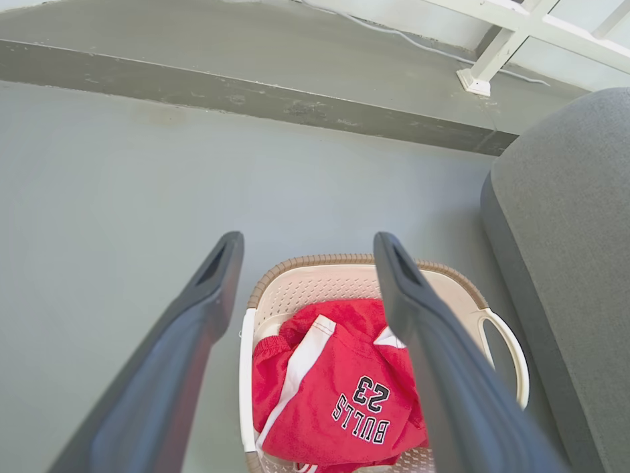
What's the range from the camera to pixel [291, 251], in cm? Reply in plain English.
From the lens, pixel [291, 251] is about 49.8 cm away.
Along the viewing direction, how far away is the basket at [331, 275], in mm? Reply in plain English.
Seen from the camera, the basket at [331, 275] lies at a depth of 367 mm.
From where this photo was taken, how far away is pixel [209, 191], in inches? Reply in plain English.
From the lens, pixel [209, 191] is about 19.7 in away.
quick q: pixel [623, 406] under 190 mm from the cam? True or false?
false
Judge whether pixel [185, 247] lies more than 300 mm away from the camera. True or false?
true
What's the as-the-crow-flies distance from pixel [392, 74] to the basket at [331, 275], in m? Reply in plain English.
As the crow flies, pixel [392, 74] to the basket at [331, 275] is 0.519 m.
